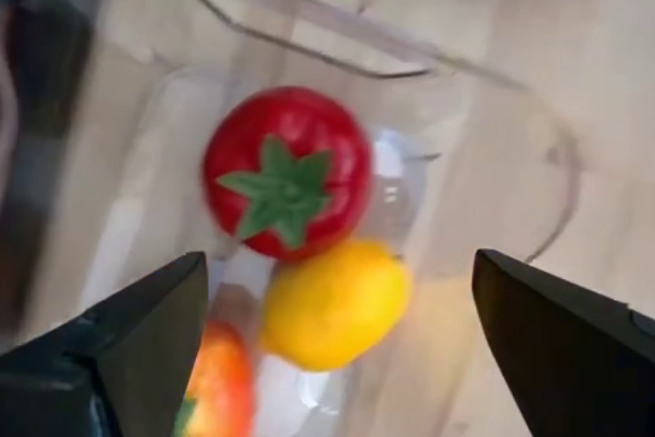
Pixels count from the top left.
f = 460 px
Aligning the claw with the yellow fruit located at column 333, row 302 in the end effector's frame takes 0.3 centimetres right and 4.9 centimetres down.
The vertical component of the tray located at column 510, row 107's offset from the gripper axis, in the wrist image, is 1.6 centimetres up.
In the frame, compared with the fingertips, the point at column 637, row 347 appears lower.
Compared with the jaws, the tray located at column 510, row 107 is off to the right.
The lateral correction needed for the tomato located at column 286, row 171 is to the left.
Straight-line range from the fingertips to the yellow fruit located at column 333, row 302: 7.7 centimetres.
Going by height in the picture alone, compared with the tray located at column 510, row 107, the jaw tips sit lower.
